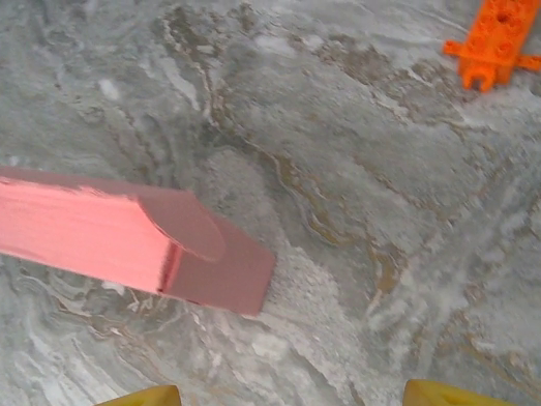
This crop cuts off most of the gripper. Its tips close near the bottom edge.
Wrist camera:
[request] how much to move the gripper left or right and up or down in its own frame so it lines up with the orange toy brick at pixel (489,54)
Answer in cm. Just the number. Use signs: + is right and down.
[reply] (12, -8)
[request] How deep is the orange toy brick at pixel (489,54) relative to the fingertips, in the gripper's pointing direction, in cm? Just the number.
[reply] 20
